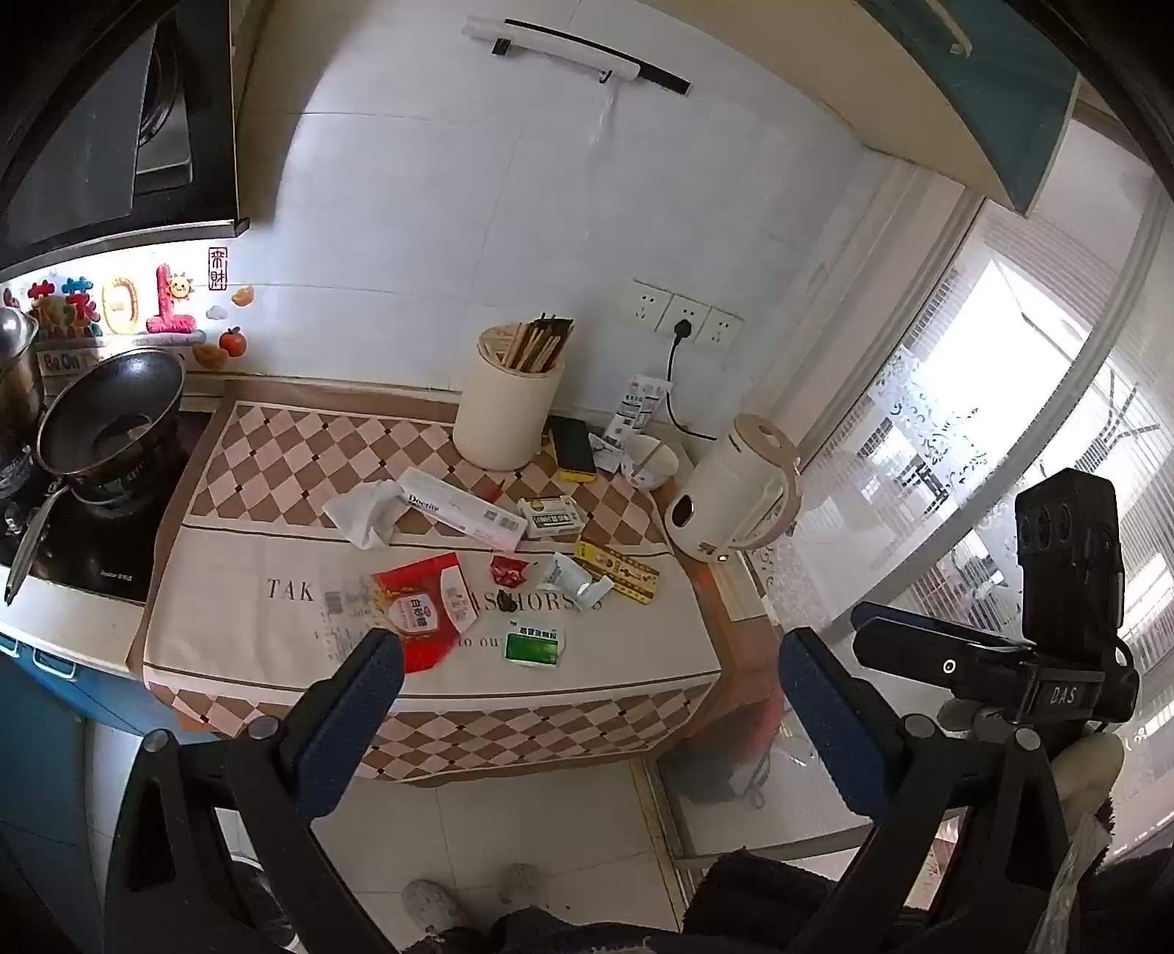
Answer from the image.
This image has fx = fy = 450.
<question>The cup won't move. To reach it, does the green sachet located at x=534, y=644 go up or down in the image?</question>
<answer>up</answer>
<question>Going from the yellow packet located at x=617, y=571 to the green sachet located at x=534, y=644, what are the camera-frame left/right, up/down and forward/back distances? Answer in centimetres.</question>
<answer>left by 11.3, down by 7.3, back by 13.0</answer>
<question>In camera terms, the target is the green sachet located at x=534, y=644: what left/right, up/down and forward/back move should the phone located at x=573, y=448 make to get there? Answer in centimetres.</question>
<answer>left by 4.2, down by 27.4, back by 28.3</answer>
<question>Look at the white kettle: is the green sachet located at x=534, y=644 to its left or its right in the photo?</question>
<answer>left</answer>
<question>Horizontal direction for moving the crumpled tissue to the torn silver sachet located at x=577, y=580? (left/right)</question>
<answer>right</answer>
<question>If you use the small red wrapper as a reference, is the white kettle on the left or the right in the photo?</question>
<answer>right</answer>
<question>Keeping the white kettle where it is, which way must the long white box located at x=467, y=511 be moved to reach it, right or left?</question>
<answer>right</answer>
